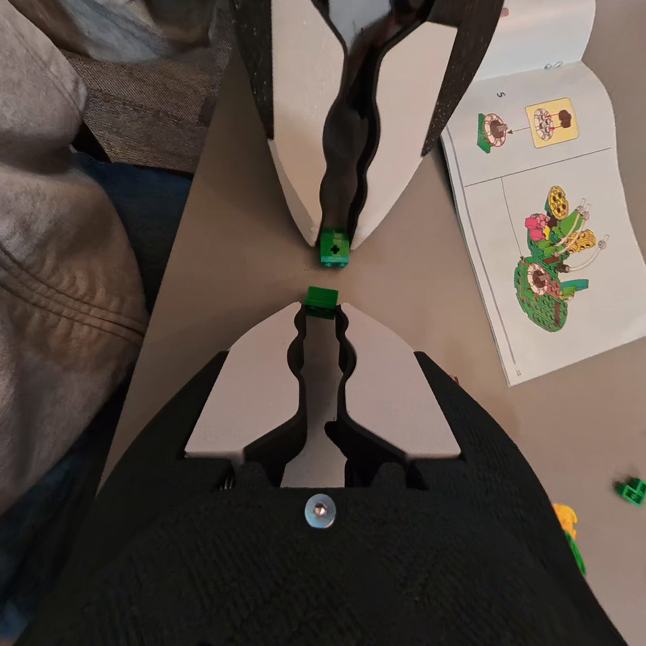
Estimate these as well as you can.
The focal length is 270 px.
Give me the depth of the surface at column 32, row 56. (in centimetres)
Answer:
Around 12.5 centimeters.
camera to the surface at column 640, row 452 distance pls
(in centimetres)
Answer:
The surface at column 640, row 452 sits about 18.1 centimeters away.
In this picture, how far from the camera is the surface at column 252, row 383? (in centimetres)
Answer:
It's roughly 8.2 centimeters from the lens.
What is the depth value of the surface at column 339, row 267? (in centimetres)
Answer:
16.0 centimeters from the camera.
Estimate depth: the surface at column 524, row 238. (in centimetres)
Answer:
17.7 centimeters, roughly.
